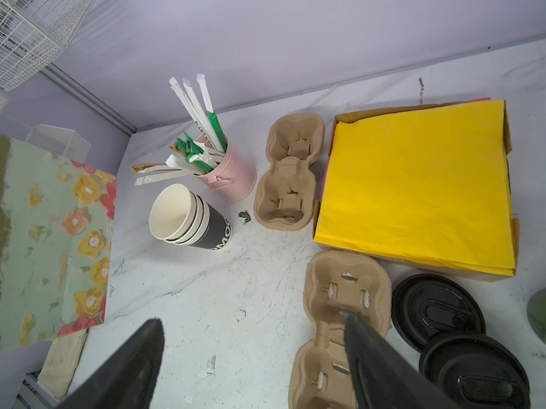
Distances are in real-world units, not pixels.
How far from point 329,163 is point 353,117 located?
8.5 cm

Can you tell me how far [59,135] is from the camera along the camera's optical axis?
0.528 meters

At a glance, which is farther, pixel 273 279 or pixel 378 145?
pixel 273 279

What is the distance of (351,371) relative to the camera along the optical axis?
9.5cm

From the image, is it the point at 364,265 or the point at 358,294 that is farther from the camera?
the point at 358,294

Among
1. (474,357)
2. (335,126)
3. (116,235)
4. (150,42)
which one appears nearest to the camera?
(474,357)

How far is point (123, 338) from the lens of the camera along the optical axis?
0.479 metres

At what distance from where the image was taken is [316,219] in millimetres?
361

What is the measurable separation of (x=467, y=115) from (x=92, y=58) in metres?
0.782

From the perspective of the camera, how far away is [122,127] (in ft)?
2.489

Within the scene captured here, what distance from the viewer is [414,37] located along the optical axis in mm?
415

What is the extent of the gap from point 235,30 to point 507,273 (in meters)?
0.520

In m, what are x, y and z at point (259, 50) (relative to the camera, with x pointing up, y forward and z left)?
(0.298, 0.467, 0.030)

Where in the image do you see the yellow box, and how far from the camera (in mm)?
(416, 184), 323 mm

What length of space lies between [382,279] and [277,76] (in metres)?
0.437

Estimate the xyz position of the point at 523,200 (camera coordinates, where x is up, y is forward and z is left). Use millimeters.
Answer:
(5, 321, -311)

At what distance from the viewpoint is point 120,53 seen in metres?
0.511

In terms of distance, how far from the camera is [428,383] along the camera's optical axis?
0.066 m
